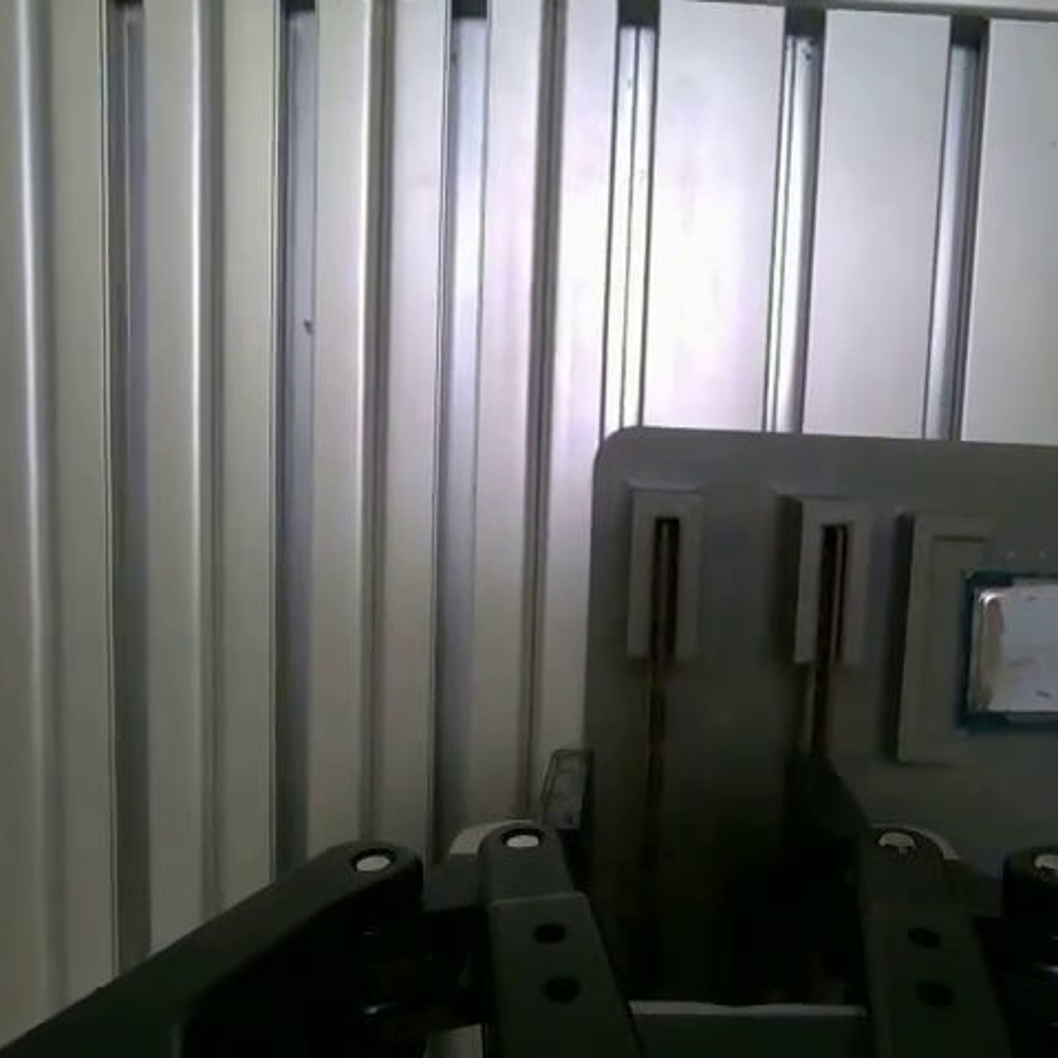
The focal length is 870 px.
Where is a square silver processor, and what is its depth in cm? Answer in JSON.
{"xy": [1039, 649], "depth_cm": 19.7}
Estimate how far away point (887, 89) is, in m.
0.205
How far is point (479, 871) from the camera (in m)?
0.110
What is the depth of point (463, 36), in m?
0.203
